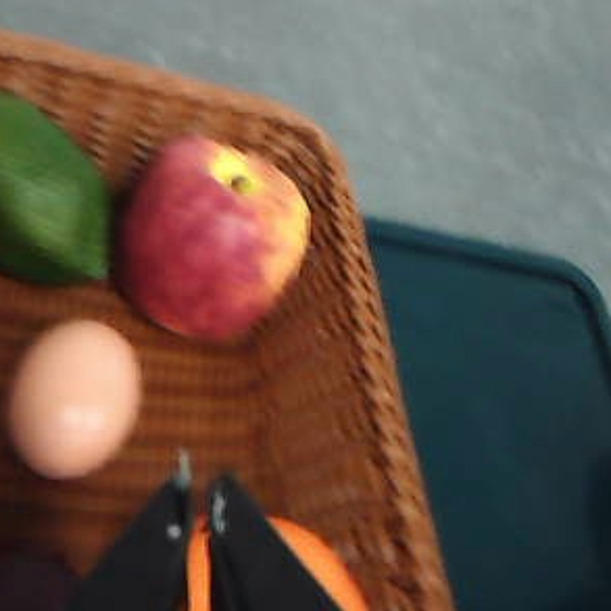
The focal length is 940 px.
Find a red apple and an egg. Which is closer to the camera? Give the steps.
Red apple: at (215, 222), depth ≈ 33.8 cm
Egg: at (71, 409), depth ≈ 30.5 cm
Comparison: 30.5 < 33.8
Closer: egg
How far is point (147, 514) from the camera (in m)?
0.113
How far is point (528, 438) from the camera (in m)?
0.446
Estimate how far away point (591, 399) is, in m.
0.479
